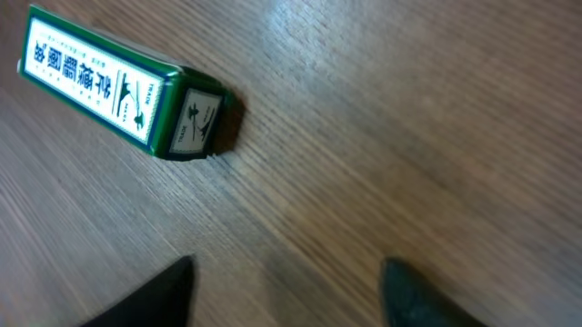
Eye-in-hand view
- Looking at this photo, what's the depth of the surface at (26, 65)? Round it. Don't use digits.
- Thirteen centimetres.
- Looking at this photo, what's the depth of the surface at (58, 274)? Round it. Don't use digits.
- Nineteen centimetres.
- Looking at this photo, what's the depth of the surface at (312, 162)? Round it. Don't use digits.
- Ten centimetres.
